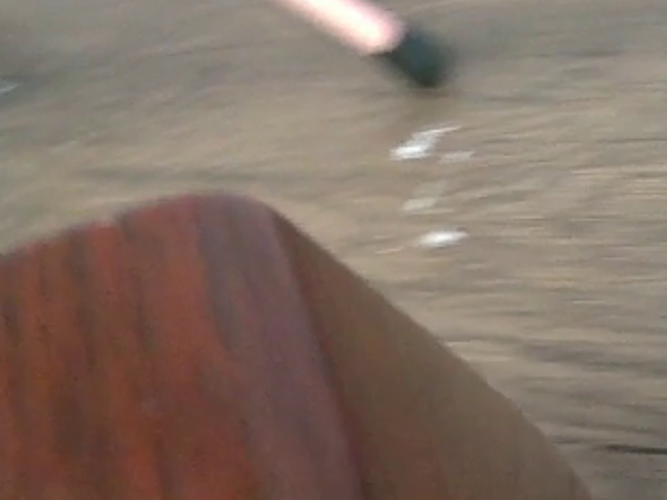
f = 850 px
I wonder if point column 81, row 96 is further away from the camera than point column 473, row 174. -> yes
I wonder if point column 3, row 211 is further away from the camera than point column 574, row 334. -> yes
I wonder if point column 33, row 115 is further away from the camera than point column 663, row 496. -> yes
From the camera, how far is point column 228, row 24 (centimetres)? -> 40.2 centimeters
